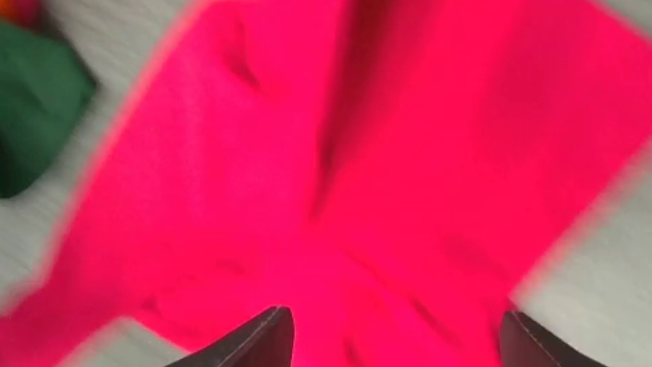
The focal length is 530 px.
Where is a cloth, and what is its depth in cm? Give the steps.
Location: (30, 89)
Edge pixels: (30, 31), (30, 184)
Size in the image = 184 − 31 = 153 px
True size ≈ 9.7 cm
Distance from the camera = focal length × true size / size in the image = 530 × 9.7 / 153 = 33.6 cm
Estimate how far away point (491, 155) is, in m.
0.24
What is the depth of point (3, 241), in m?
0.39
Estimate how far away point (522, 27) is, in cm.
22.0
